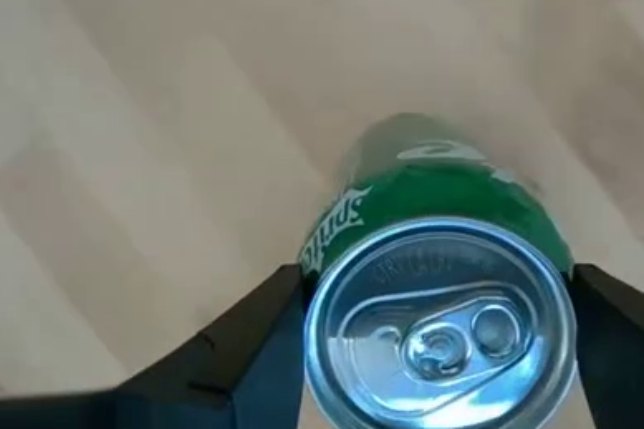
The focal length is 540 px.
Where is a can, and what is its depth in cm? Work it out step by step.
Position in the image: (436, 255)
Edge pixels: (313, 296), (563, 283)
Apparent size = √((563 - 313)² + (296 - 283)²) = 250 px
Real size ≈ 4.7 cm
Distance from the camera = focal length × real size / apparent size = 540 × 4.7 / 250 = 10.2 cm
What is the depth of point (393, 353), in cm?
10.0
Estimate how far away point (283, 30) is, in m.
0.24
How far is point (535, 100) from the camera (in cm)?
22.7
